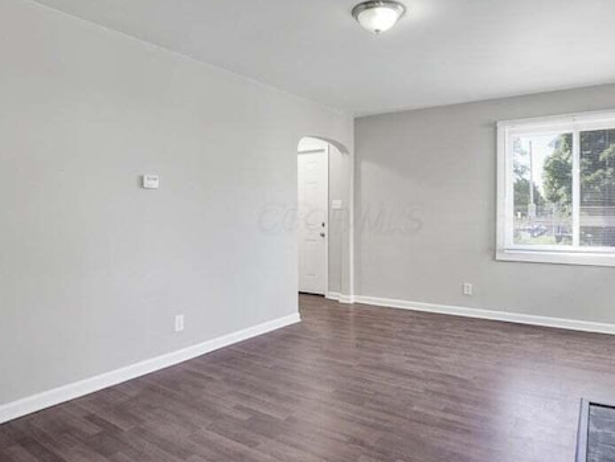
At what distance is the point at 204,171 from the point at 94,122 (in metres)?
0.99

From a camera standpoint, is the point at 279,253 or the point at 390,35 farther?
the point at 279,253

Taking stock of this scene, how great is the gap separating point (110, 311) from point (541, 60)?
397 centimetres

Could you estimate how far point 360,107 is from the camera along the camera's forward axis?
5.42 meters

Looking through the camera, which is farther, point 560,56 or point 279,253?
point 279,253

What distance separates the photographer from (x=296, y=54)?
361 centimetres

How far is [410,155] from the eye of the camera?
5445 mm

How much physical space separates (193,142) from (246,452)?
8.20ft

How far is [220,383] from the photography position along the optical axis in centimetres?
330

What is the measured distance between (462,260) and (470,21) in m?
2.95

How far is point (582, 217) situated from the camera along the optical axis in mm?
4433

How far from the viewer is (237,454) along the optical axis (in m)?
2.35

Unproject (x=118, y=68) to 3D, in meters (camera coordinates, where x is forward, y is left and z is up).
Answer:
(3.30, 1.37, 1.19)

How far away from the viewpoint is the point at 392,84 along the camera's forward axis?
4373 millimetres

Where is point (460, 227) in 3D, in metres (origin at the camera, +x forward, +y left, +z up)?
(5.12, -1.83, 0.05)

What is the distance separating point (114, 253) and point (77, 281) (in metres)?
0.31

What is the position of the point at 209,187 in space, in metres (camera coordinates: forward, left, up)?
(4.00, 0.86, 0.39)

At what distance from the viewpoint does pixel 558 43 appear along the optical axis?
10.5 feet

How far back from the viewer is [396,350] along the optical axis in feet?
12.9

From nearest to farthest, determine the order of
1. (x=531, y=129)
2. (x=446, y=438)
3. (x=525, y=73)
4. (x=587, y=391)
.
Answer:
1. (x=446, y=438)
2. (x=587, y=391)
3. (x=525, y=73)
4. (x=531, y=129)

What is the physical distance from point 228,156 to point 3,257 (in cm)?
194

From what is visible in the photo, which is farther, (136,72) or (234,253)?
(234,253)

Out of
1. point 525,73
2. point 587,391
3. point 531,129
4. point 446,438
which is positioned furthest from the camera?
point 531,129
